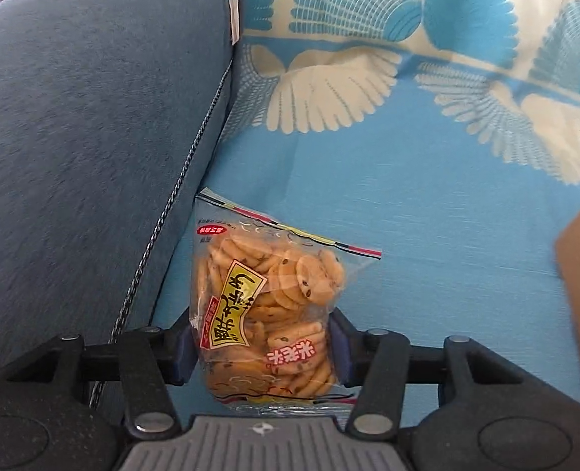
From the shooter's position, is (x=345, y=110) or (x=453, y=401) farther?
(x=345, y=110)

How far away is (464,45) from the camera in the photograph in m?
0.350

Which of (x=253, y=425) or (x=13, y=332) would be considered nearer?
(x=253, y=425)

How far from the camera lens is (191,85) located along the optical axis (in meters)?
0.242

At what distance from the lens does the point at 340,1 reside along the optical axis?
1.070ft

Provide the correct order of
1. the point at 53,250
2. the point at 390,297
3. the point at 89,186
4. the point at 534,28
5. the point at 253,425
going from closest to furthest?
1. the point at 253,425
2. the point at 53,250
3. the point at 89,186
4. the point at 390,297
5. the point at 534,28

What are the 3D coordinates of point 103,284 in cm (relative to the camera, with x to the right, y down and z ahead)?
(-8.4, 2.3, 15.3)

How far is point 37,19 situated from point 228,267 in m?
0.164

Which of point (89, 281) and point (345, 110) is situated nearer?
point (89, 281)

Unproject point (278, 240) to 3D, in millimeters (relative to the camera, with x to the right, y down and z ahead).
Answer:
(-5, 2, 151)

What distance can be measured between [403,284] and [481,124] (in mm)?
223

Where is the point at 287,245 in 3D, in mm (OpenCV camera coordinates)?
(-1, 4, 150)

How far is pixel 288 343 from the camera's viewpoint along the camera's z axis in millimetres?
131

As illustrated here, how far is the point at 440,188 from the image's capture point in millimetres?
283

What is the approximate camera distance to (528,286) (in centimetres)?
23.0

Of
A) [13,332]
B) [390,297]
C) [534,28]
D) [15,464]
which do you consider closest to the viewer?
[15,464]

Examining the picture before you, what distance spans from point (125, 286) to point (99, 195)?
54 millimetres

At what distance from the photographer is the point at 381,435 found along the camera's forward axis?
0.059 metres

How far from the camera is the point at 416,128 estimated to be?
0.326m

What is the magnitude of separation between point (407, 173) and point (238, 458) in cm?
27.4

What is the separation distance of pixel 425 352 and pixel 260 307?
0.203 feet

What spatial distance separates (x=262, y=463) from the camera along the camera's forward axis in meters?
0.052

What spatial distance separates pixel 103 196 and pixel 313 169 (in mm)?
178
